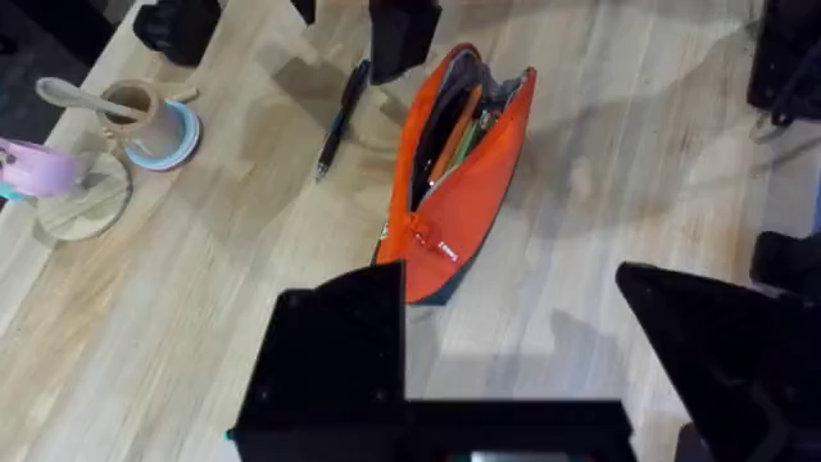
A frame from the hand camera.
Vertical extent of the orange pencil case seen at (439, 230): 0.100 m.
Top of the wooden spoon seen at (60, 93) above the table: 0.114 m.
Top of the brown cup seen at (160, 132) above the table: 0.068 m.
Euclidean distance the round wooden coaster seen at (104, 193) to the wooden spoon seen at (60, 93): 0.112 m.
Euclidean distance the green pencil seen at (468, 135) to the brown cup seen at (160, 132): 0.302 m.
